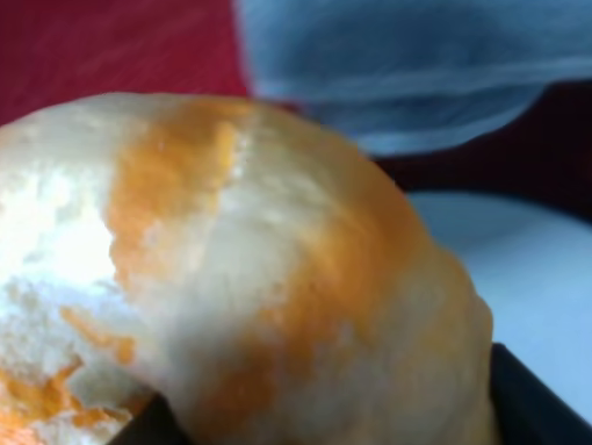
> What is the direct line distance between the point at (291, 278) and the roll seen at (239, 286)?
0.6 cm
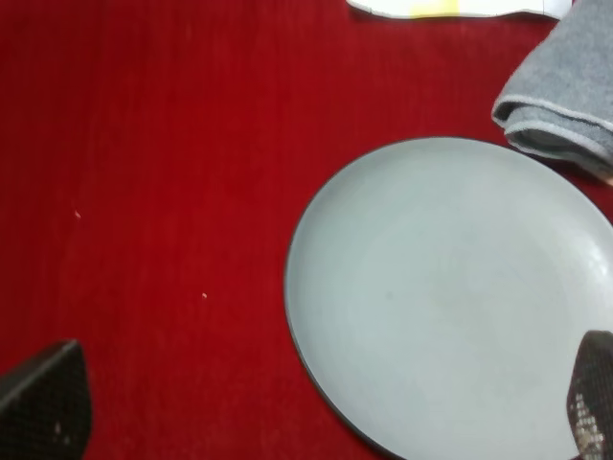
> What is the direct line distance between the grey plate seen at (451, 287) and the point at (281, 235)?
11.6 cm
